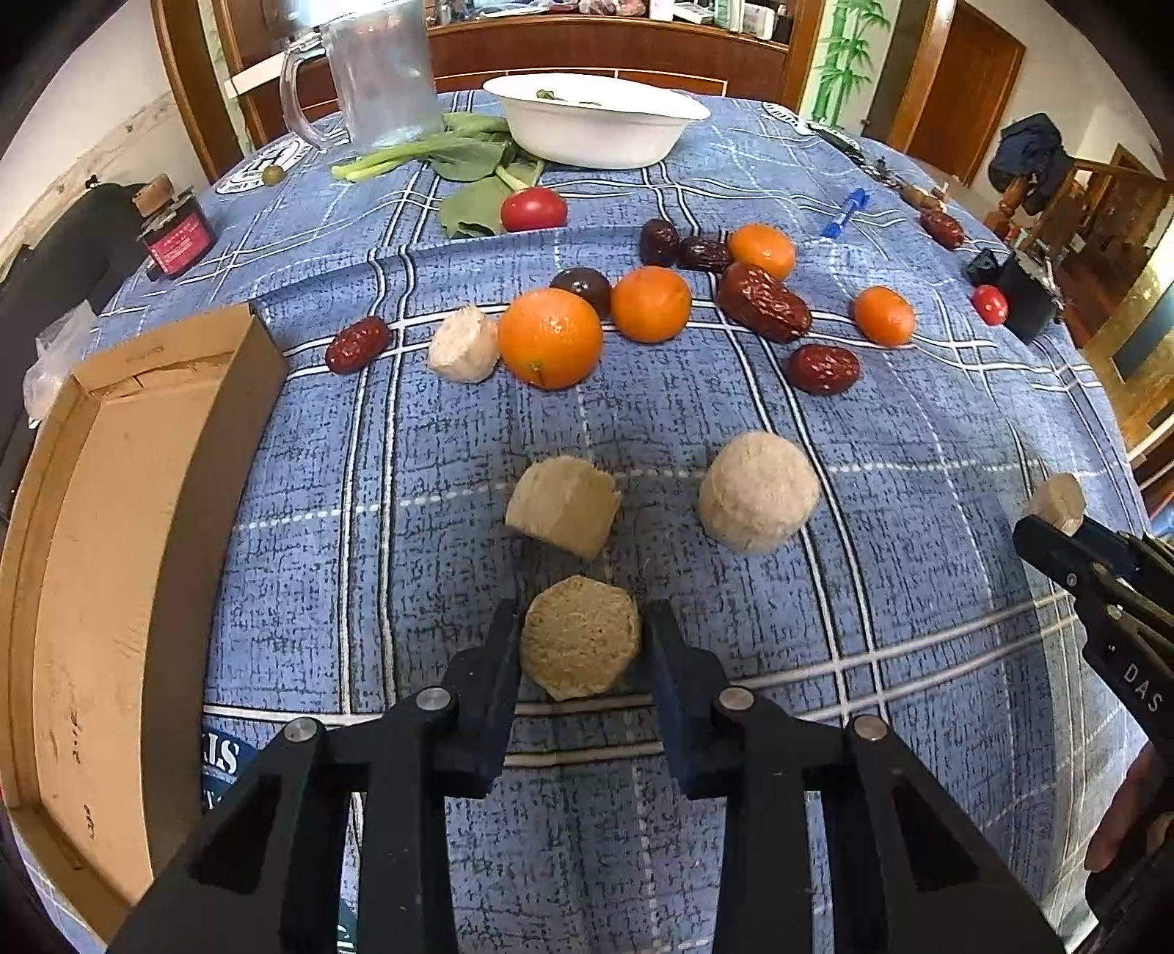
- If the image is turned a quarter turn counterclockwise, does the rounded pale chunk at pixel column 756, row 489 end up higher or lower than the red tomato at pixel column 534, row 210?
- higher
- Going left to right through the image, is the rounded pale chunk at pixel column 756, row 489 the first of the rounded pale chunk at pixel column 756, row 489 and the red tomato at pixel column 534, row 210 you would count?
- no
